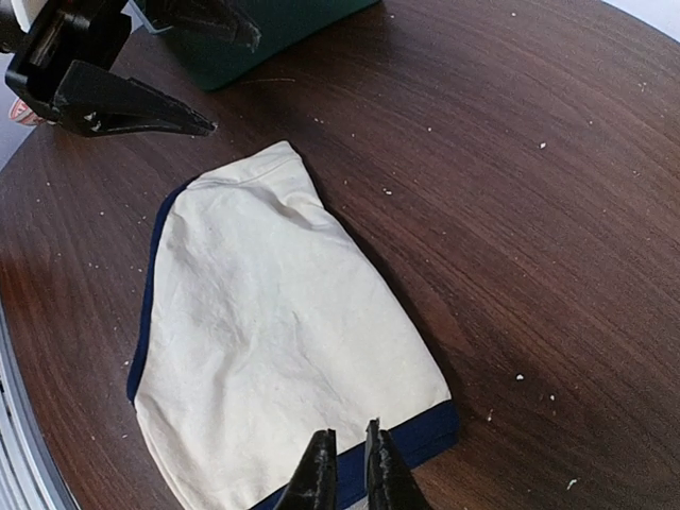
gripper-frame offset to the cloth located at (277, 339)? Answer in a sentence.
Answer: Move 37 mm to the left, 28 mm down and 86 mm forward.
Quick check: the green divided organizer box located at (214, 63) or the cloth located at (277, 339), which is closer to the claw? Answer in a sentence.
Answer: That would be the cloth.
